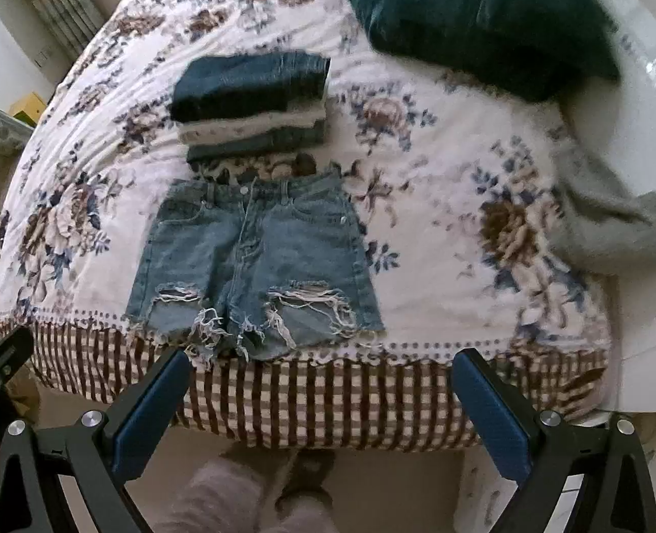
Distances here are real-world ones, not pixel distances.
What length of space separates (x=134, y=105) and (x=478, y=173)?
0.870 m

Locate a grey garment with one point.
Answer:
(608, 225)

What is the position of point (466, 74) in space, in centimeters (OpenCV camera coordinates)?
(36.9, -50.3, 65.3)

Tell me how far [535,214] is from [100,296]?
2.984 feet

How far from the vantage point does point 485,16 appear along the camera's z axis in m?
0.491

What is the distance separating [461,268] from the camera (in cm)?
51.9

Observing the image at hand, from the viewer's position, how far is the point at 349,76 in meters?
0.647

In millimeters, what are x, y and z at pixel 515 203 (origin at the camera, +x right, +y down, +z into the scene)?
(387, -127, 552)

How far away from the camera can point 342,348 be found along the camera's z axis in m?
0.494

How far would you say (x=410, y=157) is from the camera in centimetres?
58.1

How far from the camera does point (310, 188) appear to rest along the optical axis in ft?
1.843

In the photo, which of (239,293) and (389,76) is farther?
(389,76)

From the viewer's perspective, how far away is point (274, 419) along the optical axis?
1.516 ft

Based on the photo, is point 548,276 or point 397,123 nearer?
point 548,276

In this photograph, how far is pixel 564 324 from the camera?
482mm

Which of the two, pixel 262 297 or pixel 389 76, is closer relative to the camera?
pixel 262 297

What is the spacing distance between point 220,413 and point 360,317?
28.6cm

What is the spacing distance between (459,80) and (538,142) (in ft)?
0.830
